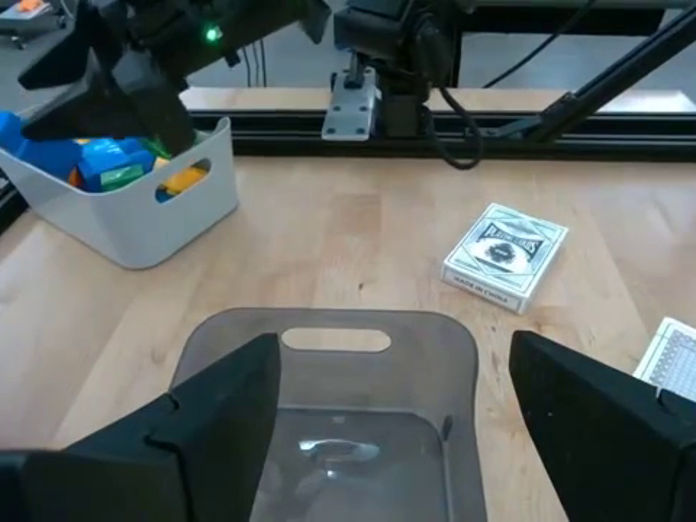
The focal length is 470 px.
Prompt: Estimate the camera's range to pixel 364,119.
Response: Approx. 0.508 m.

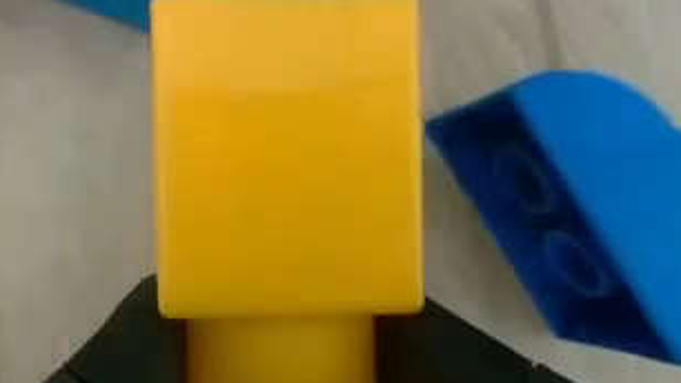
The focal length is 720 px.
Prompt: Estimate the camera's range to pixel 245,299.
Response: Approx. 0.085 m.

